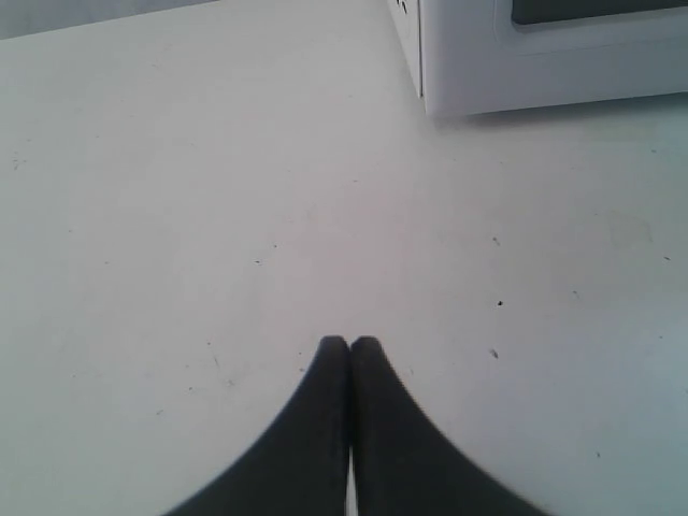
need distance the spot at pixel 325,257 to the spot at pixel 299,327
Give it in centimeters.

5.8 cm

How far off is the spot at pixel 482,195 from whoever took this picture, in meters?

0.370 m

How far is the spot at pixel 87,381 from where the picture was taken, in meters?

0.291 m

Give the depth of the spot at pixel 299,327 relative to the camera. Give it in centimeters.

30.2 cm

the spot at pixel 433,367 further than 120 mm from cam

yes

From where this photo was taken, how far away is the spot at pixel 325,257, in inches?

13.5 in

